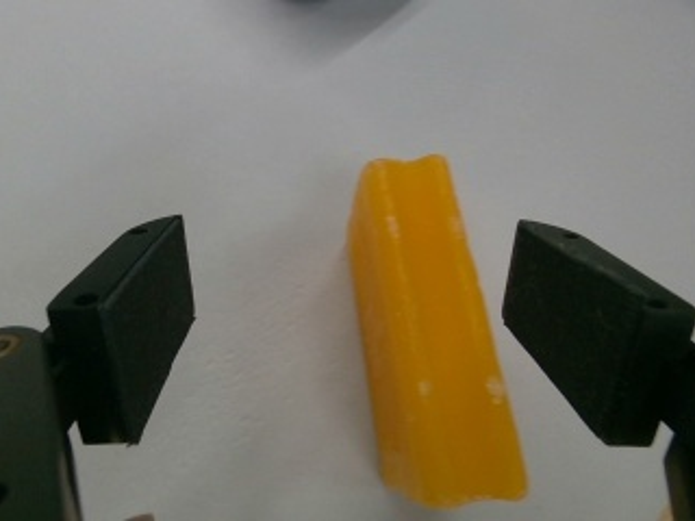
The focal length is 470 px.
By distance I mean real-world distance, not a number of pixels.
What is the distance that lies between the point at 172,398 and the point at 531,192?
0.195 meters

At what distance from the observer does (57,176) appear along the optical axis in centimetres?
21.3

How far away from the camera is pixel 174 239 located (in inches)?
3.86

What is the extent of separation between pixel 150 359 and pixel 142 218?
14.4 cm

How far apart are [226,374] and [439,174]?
0.114 m

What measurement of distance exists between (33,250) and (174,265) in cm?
14.3

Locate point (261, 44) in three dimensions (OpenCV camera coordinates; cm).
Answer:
(-4.8, -12.0, 25.8)

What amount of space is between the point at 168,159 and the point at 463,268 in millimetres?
154

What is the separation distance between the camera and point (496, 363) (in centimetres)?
13.7

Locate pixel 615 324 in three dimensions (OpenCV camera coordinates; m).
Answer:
(0.044, 0.011, 0.080)

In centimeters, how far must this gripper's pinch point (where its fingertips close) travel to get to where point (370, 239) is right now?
5.5

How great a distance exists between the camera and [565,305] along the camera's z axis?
92 mm

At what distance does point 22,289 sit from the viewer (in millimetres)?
191

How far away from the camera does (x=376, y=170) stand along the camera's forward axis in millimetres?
158

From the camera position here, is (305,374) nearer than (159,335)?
No

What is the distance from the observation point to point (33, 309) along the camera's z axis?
7.43 inches

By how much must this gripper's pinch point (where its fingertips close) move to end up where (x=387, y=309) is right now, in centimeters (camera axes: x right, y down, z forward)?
(1.4, 2.0, 3.8)

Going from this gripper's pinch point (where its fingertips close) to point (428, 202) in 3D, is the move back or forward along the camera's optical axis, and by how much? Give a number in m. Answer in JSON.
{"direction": "forward", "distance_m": 0.046}

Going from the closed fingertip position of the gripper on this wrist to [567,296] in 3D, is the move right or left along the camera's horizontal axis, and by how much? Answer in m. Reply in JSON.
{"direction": "right", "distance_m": 0.043}

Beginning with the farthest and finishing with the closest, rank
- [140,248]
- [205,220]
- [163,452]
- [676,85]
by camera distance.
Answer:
[676,85] → [205,220] → [163,452] → [140,248]

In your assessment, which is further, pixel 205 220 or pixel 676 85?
pixel 676 85

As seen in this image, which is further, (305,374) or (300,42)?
(300,42)

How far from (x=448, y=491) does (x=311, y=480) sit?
0.240 ft

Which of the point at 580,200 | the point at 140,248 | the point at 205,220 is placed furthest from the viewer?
the point at 580,200

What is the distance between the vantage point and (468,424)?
0.425 ft

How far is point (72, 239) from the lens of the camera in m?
0.202

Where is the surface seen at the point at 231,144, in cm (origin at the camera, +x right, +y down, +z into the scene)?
(-5.8, -5.8, 23.2)
